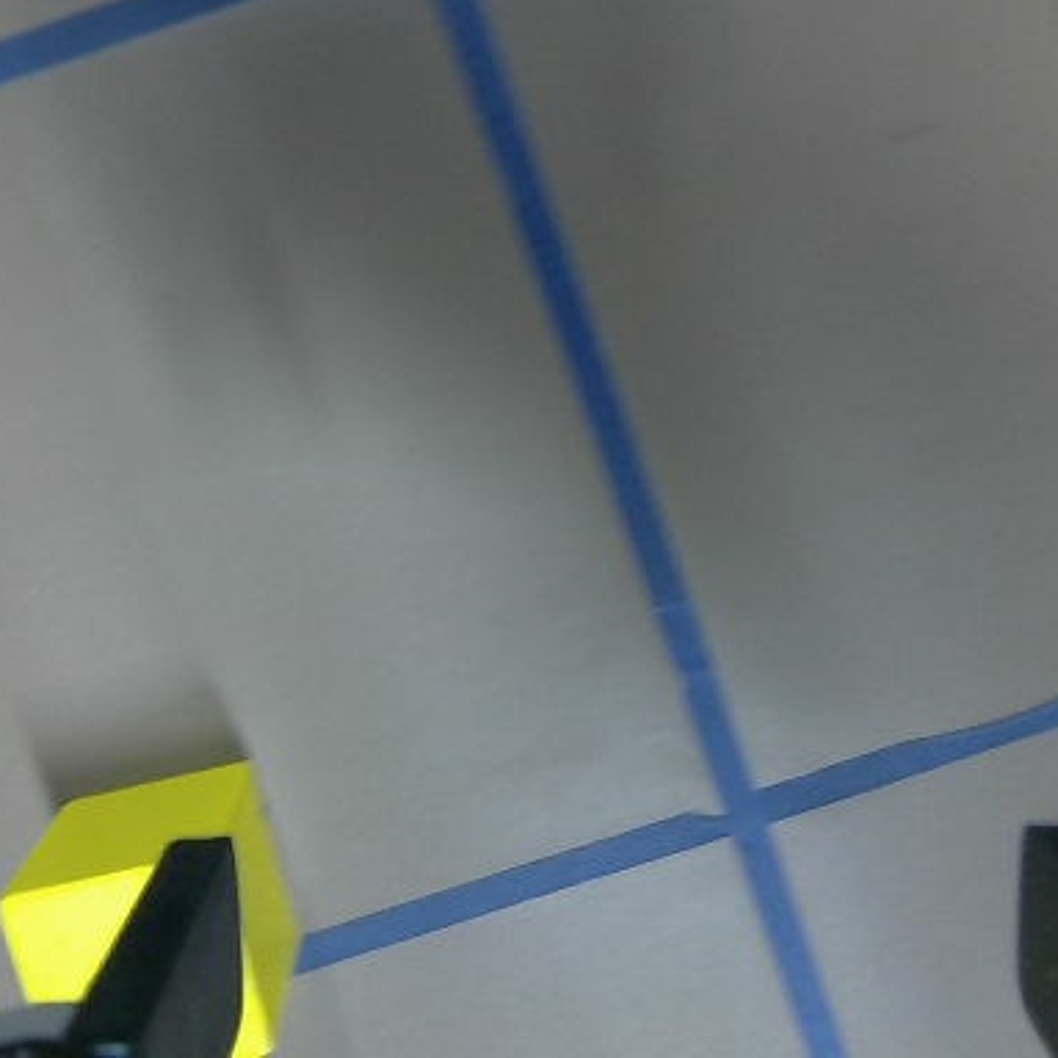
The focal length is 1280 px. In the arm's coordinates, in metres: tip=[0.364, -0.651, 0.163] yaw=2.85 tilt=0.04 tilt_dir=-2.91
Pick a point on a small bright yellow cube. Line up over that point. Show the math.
Small bright yellow cube: pixel (81, 879)
Going straight down, the gripper lands at: (552, 567)
Gap right in the picture ≈ -0.108 m
Gap up in the picture ≈ -0.057 m
Picture right, in the arm's axes = (cos(yaw), sin(yaw)) = (cos(2.85), sin(2.85)) = (-0.958, 0.287)
Picture up, in the arm's axes = (-sin(yaw), cos(yaw)) = (-0.287, -0.958)
Move = gap right * picture right + gap up * picture up = -0.108 * (-0.958, 0.287) + (-0.057) * (-0.287, -0.958) = (0.120, 0.024) m
Goal = tip + move = (0.364, -0.651) + (0.120, 0.024) = (0.484, -0.627) m
Distance to move = sqrt(0.120^2 + 0.024^2) = 0.122 m
Lined up before moving (within 0.02 m)? 0.122 >= 0.02, so no
